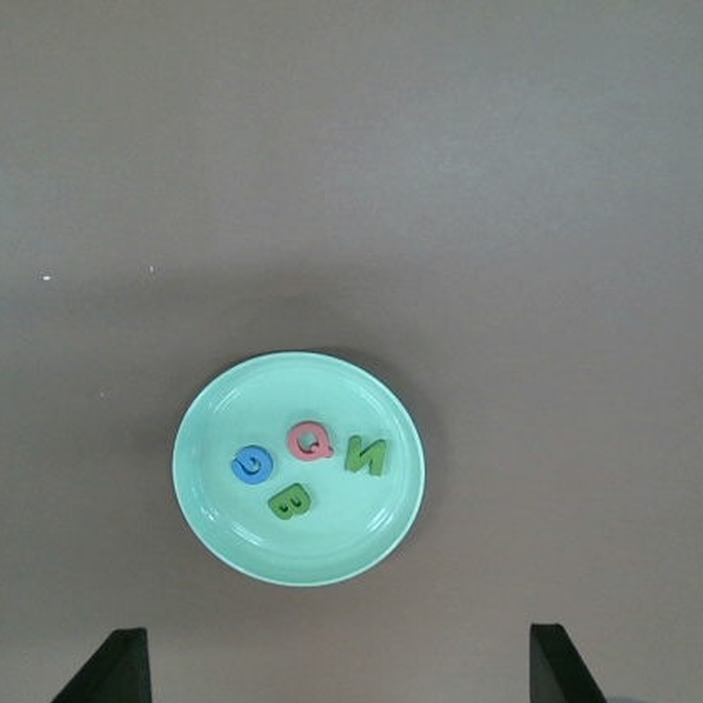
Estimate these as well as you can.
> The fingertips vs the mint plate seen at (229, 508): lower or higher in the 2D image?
In the 2D image, the fingertips appear lower than the mint plate seen at (229, 508).
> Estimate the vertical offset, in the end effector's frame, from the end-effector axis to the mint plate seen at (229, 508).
You'd move 0.072 m down.
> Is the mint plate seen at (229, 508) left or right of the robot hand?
Should be left.
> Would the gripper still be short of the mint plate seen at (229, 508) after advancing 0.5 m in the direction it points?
no
